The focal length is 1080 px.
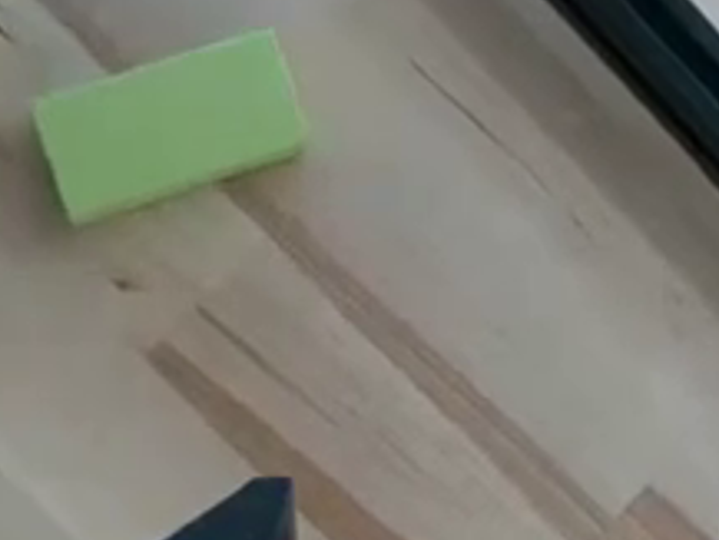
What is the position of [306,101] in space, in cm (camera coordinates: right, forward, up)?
(-1.3, 28.2, 4.3)

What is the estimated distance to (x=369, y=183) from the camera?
0.927 ft

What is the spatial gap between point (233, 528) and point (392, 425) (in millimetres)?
188

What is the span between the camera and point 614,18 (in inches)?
10.94

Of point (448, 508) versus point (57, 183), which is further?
point (448, 508)

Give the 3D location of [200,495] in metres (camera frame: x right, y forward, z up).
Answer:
(-0.040, 0.273, -0.058)

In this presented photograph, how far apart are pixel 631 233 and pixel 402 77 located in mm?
74

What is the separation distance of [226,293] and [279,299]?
0.014 m

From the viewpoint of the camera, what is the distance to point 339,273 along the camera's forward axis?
0.919ft

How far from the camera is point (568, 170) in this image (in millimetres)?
288

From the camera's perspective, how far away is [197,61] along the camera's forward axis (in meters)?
0.263

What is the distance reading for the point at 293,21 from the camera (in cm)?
28.3

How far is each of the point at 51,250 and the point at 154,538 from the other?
7.7cm

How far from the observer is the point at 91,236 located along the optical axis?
274mm

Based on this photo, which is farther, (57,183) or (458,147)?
(458,147)

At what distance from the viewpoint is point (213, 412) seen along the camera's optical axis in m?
0.274
